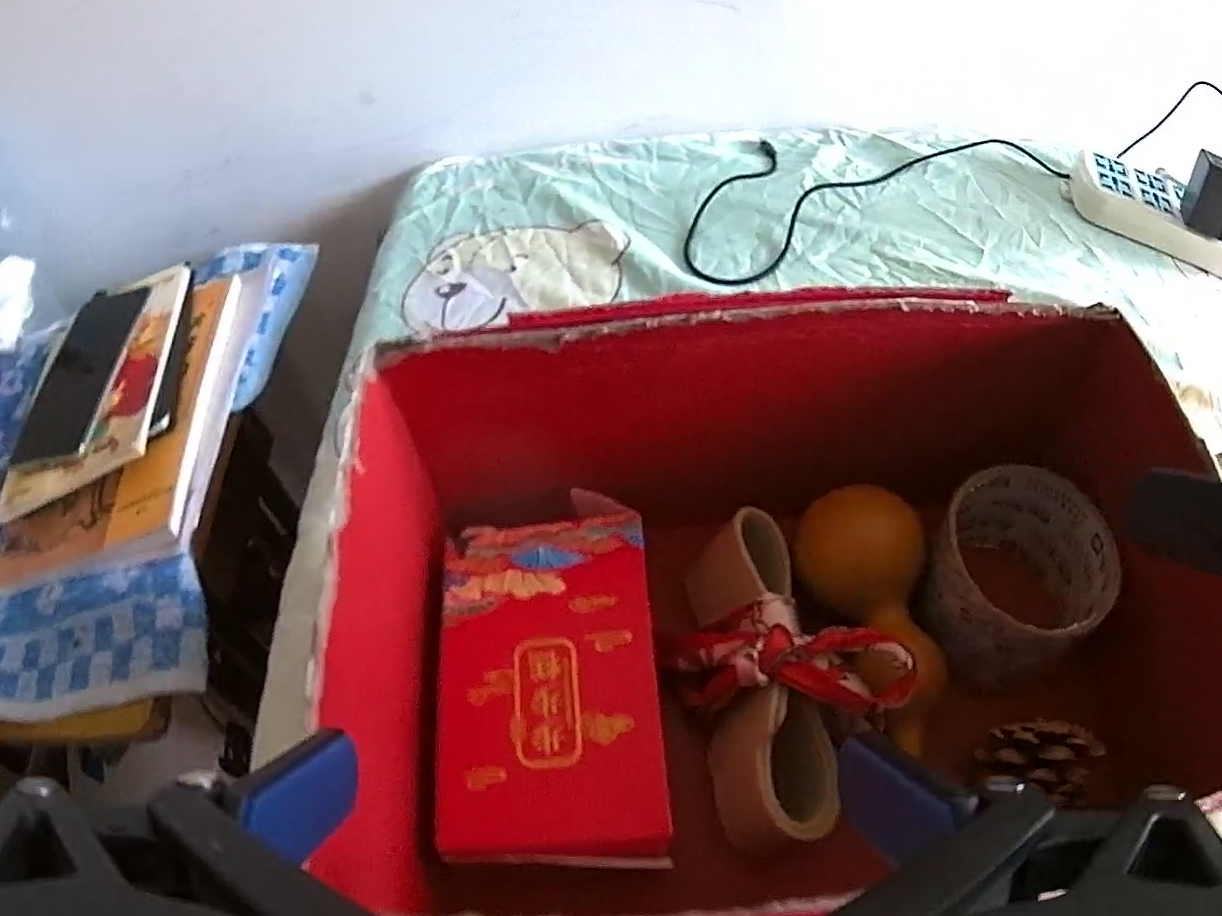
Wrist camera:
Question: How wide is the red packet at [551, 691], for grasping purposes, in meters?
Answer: 0.081

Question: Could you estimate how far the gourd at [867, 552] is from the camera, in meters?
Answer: 0.274

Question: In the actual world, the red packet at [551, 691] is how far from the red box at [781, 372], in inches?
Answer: 5.7

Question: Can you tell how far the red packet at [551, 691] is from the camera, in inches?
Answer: 10.2

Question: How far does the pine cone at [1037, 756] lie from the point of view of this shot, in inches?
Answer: 9.0

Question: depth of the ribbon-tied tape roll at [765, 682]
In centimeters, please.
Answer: 25.3

